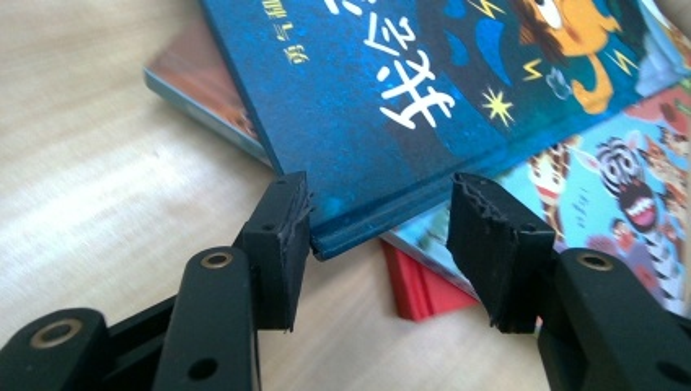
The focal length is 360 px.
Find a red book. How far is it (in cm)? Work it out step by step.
Location: (419, 284)
Edge pixels: (402, 316), (431, 271)
Apparent size = sqrt((431 - 402)**2 + (316 - 271)**2) = 54 px
Actual size ~ 2.1 cm
Depth = focal length * actual size / apparent size = 360 * 2.1 / 54 = 14.0 cm
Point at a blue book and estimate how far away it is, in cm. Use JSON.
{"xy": [391, 106], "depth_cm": 12.7}
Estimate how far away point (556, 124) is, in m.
0.172
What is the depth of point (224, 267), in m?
0.067
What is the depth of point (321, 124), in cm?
11.0
